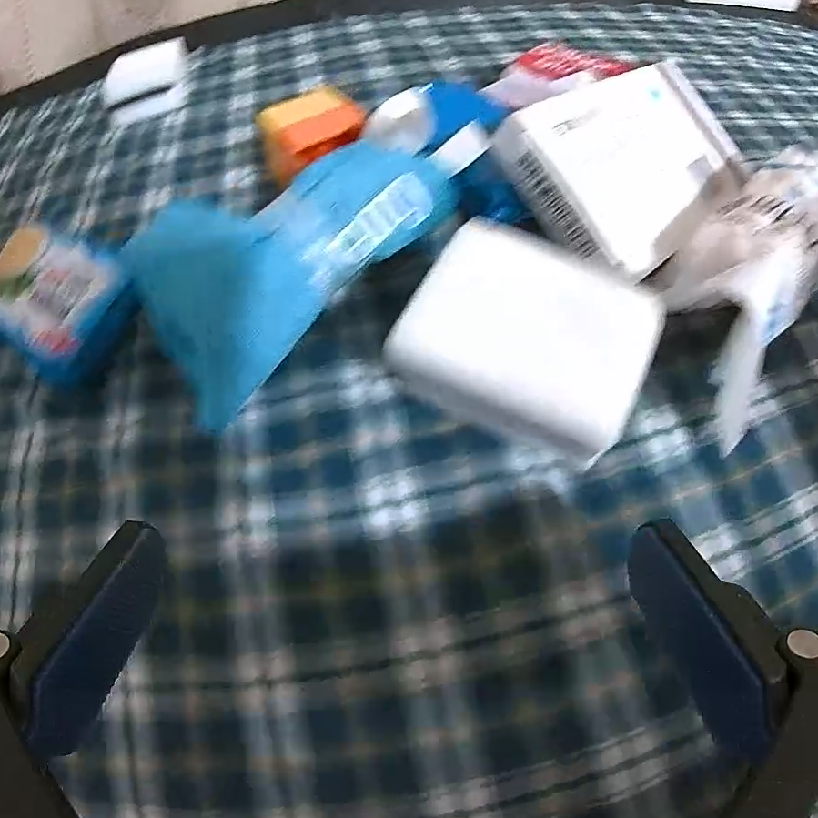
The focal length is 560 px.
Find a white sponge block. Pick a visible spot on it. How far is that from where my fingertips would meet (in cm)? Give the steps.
Where the fingertips would meet: at (400, 507), depth: about 13.1 cm
White sponge block: at (516, 336), depth: about 13.1 cm
Ahead = object depth - fingertip depth = 13.1 - 13.1 = 0.0 cm
Right of the fingertips: about 2.7 cm
Down from the fingertips: about -4.1 cm
Distance = sqrt(ahead^2 + right^2 + down^2) = sqrt(0.0^2 + 2.7^2 + (-4.1)^2) = 4.9 cm
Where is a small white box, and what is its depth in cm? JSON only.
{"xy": [617, 164], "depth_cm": 16.2}
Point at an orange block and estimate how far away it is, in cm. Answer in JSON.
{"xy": [314, 123], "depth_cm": 19.4}
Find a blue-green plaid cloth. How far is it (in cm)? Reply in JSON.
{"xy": [399, 681], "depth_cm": 11.3}
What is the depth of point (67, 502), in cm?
14.2
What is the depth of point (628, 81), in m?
0.178
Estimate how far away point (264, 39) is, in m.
0.328
